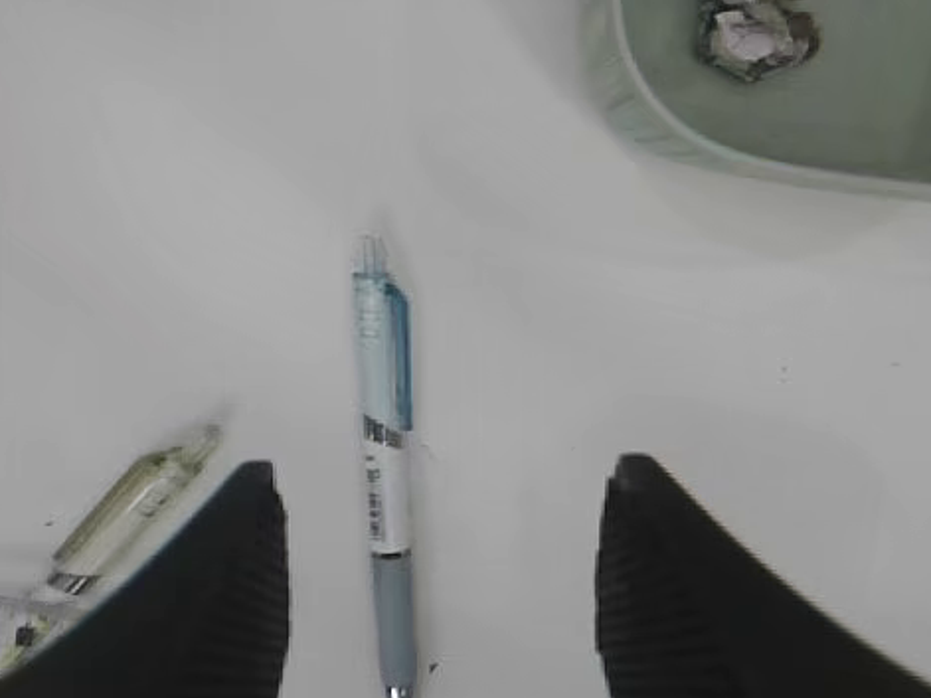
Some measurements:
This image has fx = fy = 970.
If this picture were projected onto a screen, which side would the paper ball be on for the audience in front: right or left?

right

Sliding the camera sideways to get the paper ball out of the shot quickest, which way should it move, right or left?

left

